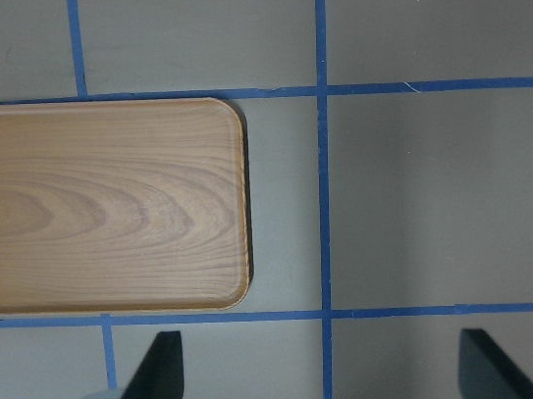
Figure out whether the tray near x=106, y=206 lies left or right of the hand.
left
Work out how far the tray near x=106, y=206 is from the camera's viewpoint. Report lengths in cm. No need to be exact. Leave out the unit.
48
